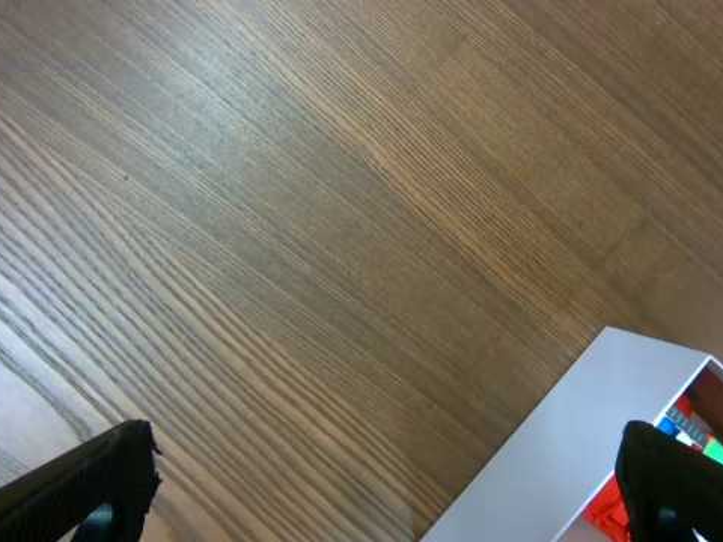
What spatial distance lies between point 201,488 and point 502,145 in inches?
11.15

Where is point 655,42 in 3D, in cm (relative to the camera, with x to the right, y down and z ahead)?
(19.4, -15.1, 30.9)

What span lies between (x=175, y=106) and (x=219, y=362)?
15.5cm

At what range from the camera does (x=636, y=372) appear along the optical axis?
253 millimetres

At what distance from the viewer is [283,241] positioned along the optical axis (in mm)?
300

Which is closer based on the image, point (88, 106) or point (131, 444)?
point (131, 444)

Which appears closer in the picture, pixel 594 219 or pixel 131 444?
pixel 131 444

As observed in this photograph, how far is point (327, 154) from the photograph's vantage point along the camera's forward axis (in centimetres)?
30.0

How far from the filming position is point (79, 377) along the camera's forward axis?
29.7cm

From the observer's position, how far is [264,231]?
0.983 ft

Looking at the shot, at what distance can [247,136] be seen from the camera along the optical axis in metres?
0.30

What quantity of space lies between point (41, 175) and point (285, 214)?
141 millimetres

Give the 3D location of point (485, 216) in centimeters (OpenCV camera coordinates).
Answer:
(7.9, -3.5, 30.6)

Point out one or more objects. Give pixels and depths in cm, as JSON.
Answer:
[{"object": "container", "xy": [586, 437], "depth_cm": 25.0}]

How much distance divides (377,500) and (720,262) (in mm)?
278

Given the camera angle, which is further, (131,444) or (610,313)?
(610,313)

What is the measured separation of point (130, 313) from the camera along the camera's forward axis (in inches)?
11.70

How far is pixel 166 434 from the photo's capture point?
300 millimetres
